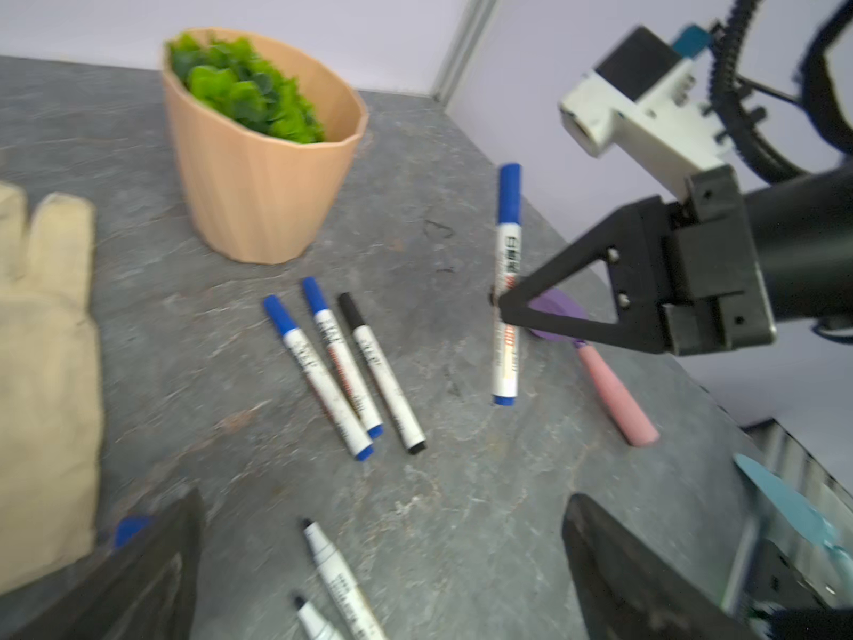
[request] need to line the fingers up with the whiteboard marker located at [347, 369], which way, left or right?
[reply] left
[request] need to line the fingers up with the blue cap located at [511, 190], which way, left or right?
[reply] right
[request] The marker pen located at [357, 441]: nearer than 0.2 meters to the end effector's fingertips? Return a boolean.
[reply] true
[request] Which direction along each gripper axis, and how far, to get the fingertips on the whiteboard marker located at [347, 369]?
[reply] left: 0.02 meters, down: 0.07 meters, forward: 0.17 meters
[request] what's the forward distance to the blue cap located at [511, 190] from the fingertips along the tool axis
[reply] 0.16 meters
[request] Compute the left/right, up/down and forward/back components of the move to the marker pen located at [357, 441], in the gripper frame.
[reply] left: 0.01 meters, down: 0.09 meters, forward: 0.12 meters
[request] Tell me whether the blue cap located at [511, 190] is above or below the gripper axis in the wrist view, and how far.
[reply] up: 0.05 meters
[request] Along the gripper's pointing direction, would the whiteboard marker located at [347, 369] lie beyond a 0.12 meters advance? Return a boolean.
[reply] true
